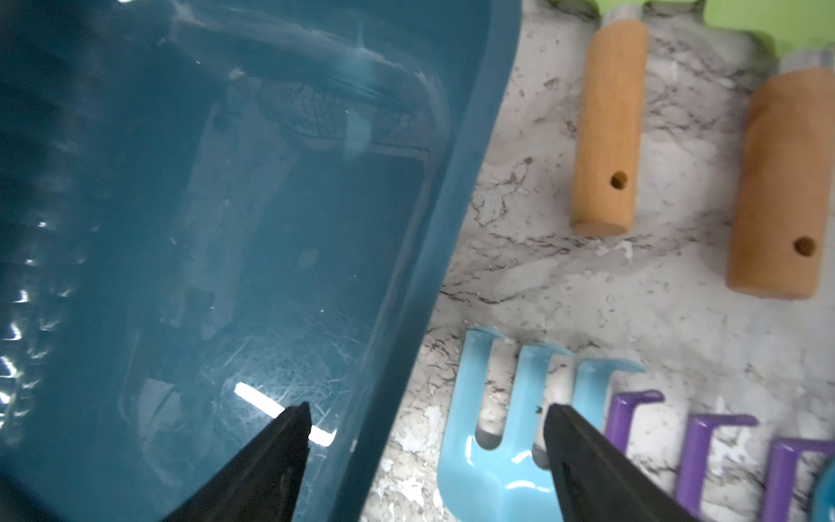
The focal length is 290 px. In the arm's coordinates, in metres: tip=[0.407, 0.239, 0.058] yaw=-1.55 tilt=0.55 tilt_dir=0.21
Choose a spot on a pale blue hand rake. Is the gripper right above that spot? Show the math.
Pale blue hand rake: at (509, 429)
Going straight down, the gripper lands at: (432, 378)
Gap right in the image: about 0.036 m
Gap up in the image: about -0.018 m
Image right, in the arm's axes = (cos(yaw), sin(yaw)) = (cos(-1.55), sin(-1.55)) = (0.021, -1.000)
Image up, in the arm's axes = (-sin(yaw), cos(yaw)) = (1.000, 0.021)
Move = gap right * image right + gap up * image up = 0.036 * (0.021, -1.000) + (-0.018) * (1.000, 0.021) = (-0.017, -0.036) m
Target = tip + move = (0.407, 0.239) + (-0.017, -0.036) = (0.390, 0.203) m
Length of the move = sqrt((-0.017)^2 + (-0.036)^2) = 0.040 m
Lined up (within 0.02 m)? 0.040 >= 0.02, so no
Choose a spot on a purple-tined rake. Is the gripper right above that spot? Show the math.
Purple-tined rake: at (705, 451)
Going straight down, the gripper lands at: (432, 378)
Gap right in the image: about 0.116 m
Gap up in the image: about -0.022 m
Image right, in the arm's axes = (cos(yaw), sin(yaw)) = (cos(-1.55), sin(-1.55)) = (0.021, -1.000)
Image up, in the arm's axes = (-sin(yaw), cos(yaw)) = (1.000, 0.021)
Move = gap right * image right + gap up * image up = 0.116 * (0.021, -1.000) + (-0.022) * (1.000, 0.021) = (-0.020, -0.116) m
Target = tip + move = (0.407, 0.239) + (-0.020, -0.116) = (0.387, 0.123) m
Length of the move = sqrt((-0.020)^2 + (-0.116)^2) = 0.118 m
Lined up (within 0.02 m)? 0.118 >= 0.02, so no
